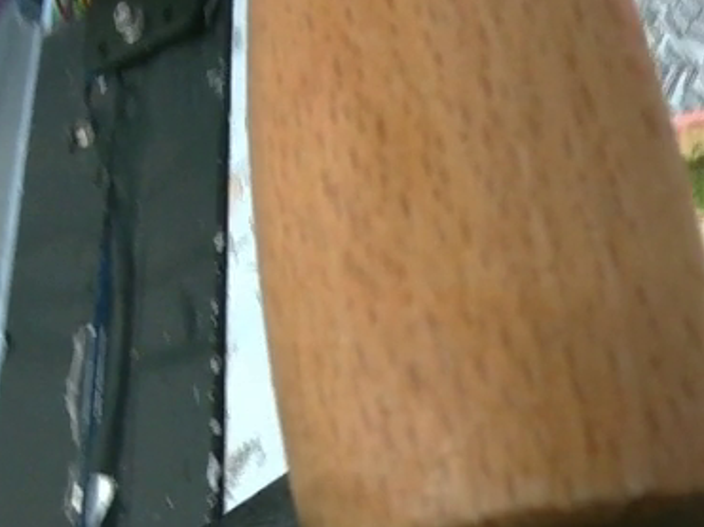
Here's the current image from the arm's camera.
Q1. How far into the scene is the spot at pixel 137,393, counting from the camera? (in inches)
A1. 12.5 inches

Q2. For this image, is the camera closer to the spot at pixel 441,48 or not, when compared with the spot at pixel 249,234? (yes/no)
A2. yes

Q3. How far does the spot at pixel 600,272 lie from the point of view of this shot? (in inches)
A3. 2.7 inches

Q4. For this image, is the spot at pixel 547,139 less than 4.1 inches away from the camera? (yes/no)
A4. yes

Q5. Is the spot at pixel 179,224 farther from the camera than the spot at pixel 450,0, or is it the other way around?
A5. the spot at pixel 179,224

